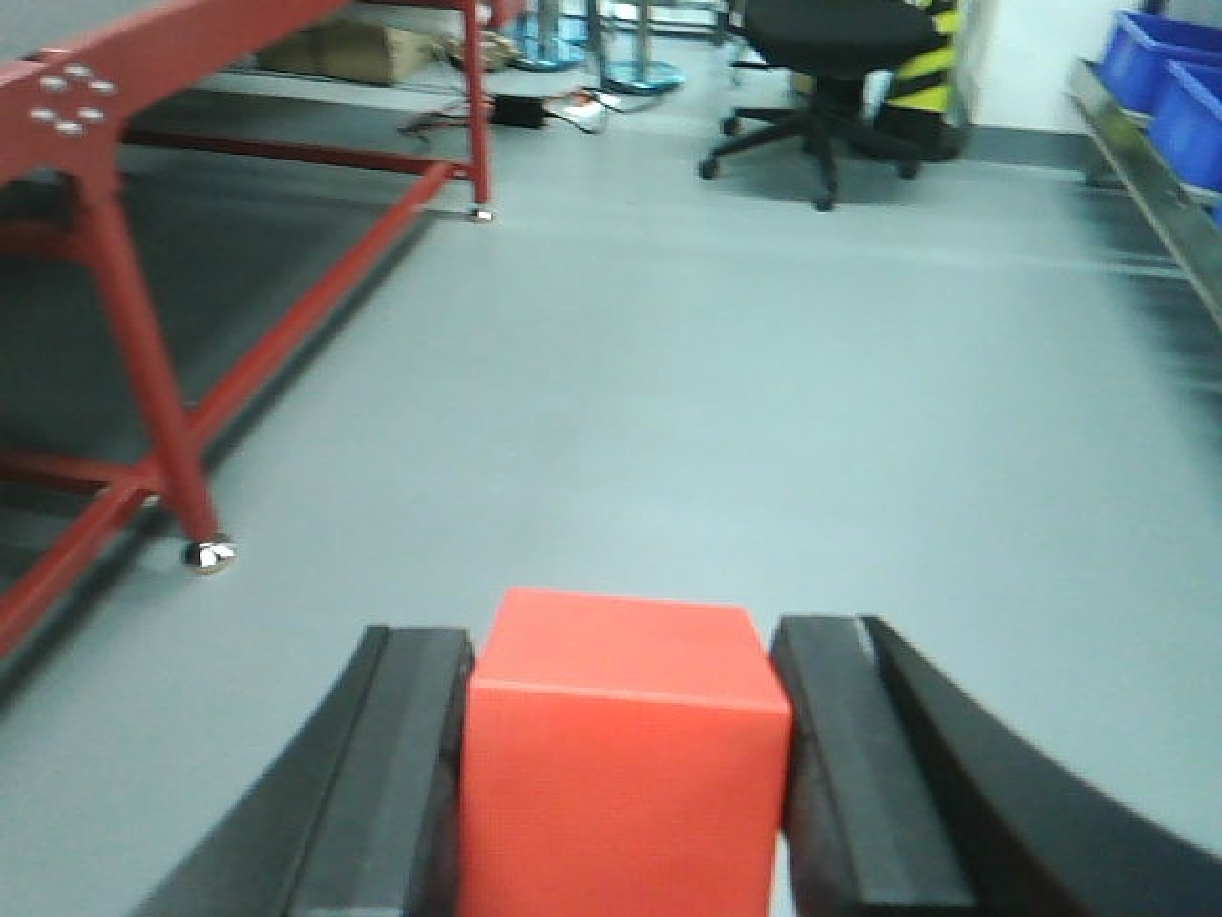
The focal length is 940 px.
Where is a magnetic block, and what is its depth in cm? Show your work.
Position in the image: (621, 755)
Opposite edges: (460, 750), (786, 773)
Apparent size = sqrt((786 - 460)**2 + (773 - 750)**2) = 327 px
Real size ~ 3.4 cm
Depth = focal length * real size / apparent size = 940 * 3.4 / 327 = 9.8 cm
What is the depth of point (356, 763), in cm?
8.9
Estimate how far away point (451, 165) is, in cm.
249.4
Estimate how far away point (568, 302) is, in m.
2.207
